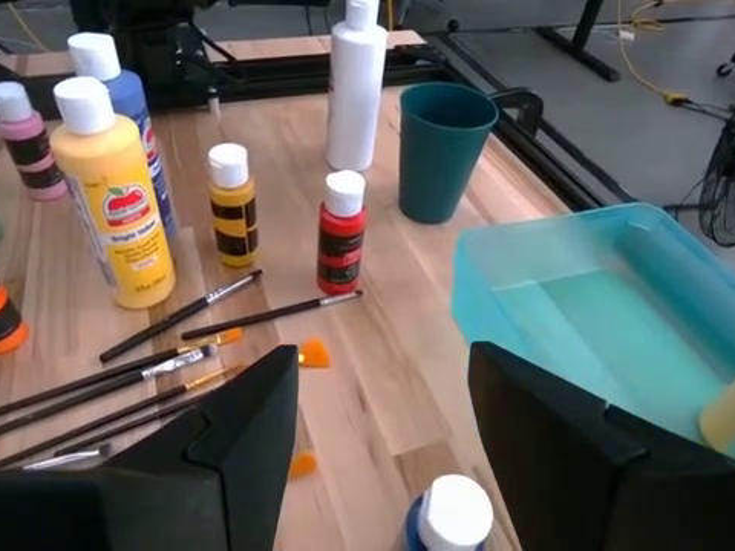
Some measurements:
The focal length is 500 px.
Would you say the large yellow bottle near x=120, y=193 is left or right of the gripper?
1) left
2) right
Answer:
1)
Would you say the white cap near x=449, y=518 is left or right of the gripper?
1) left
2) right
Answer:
2)
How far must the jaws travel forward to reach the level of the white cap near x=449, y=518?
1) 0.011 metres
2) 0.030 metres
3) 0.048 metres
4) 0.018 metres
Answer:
3)
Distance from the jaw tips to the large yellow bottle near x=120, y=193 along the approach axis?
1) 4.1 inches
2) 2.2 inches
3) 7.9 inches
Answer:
3)
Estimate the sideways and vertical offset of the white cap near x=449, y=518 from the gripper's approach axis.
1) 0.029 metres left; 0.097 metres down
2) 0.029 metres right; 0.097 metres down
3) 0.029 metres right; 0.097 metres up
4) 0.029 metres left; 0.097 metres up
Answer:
2)
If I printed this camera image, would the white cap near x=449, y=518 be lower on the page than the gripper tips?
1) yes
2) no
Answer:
1)
